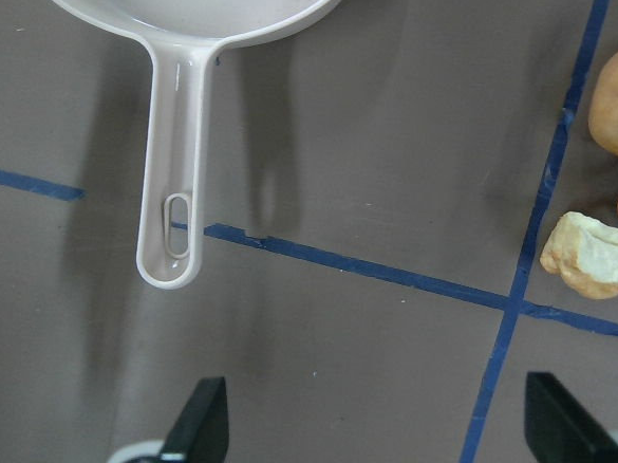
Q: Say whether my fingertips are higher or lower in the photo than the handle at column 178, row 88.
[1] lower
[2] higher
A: [1] lower
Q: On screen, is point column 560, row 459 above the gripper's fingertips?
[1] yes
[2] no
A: [2] no
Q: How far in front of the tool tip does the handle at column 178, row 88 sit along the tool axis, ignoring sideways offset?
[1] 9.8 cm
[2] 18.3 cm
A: [1] 9.8 cm
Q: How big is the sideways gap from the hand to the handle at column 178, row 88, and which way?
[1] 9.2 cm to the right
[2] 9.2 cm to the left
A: [2] 9.2 cm to the left
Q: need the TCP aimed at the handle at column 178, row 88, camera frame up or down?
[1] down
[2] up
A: [2] up
